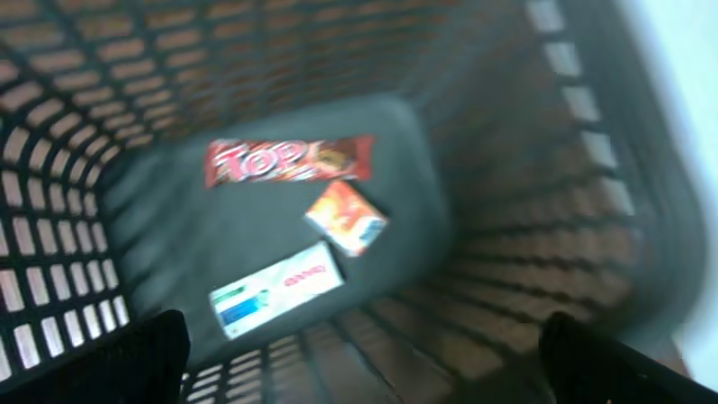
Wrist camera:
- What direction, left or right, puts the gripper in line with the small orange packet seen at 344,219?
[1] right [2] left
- [2] left
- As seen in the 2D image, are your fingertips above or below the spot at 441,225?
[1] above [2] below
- [2] below
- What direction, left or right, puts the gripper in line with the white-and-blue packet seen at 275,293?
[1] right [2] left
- [2] left
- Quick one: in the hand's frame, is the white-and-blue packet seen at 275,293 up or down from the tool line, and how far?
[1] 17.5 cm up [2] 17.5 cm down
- [2] 17.5 cm down
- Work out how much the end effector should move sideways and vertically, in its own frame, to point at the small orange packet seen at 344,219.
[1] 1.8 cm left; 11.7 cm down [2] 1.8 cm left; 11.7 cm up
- [1] 1.8 cm left; 11.7 cm down
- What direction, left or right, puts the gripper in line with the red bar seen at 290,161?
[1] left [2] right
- [1] left
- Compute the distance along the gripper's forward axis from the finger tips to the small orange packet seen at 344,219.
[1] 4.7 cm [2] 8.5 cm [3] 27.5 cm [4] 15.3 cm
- [3] 27.5 cm
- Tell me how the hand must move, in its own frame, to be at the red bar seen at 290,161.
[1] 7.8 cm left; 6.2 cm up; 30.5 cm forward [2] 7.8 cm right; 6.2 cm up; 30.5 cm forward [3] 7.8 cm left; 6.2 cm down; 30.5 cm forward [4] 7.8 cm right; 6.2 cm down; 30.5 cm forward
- [3] 7.8 cm left; 6.2 cm down; 30.5 cm forward
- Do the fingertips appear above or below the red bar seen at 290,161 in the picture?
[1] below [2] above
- [1] below
